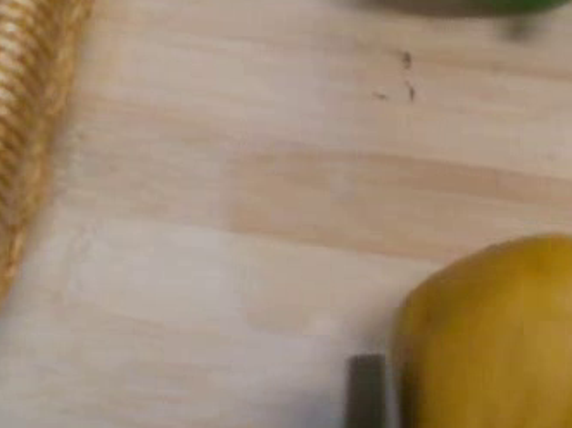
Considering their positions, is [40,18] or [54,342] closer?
[40,18]

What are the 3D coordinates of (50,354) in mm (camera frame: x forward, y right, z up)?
(249, -55, -33)

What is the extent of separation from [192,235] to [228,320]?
0.022 m

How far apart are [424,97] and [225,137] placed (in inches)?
1.92

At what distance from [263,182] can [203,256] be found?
23 millimetres

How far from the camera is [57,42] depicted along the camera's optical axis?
0.760ft

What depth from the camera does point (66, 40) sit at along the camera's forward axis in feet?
0.799

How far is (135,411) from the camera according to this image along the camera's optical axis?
0.243 meters

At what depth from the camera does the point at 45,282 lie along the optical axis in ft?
0.831

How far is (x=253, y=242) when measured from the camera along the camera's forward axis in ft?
0.810

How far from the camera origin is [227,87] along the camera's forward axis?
257mm

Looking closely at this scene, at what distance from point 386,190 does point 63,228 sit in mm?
78

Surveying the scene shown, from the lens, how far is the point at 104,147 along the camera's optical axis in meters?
0.259

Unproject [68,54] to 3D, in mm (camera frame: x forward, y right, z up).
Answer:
(246, -50, 37)

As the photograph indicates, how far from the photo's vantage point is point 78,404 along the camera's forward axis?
9.66 inches

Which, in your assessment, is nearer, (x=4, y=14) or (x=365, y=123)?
(x=4, y=14)

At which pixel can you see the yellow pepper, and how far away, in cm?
(546, 397), 15.9 cm

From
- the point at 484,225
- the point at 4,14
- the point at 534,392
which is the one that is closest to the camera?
the point at 534,392
